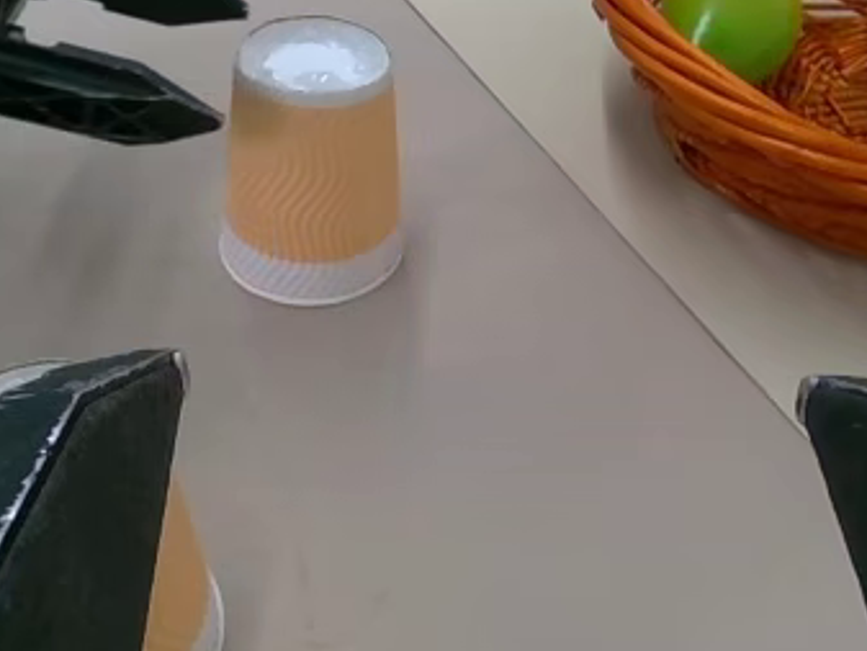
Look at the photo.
Query: Hey, how wide's the cup at (315, 189)?
A. 3 cm B. 6 cm
Result: B
Query: How far is the cup at (315, 189) from me, looking through this camera?
A. 34 cm B. 18 cm C. 64 cm
Result: A
Query: How long does the cup at (315, 189) measure from end to end?
A. 2 cm B. 4 cm C. 10 cm D. 6 cm
Result: C
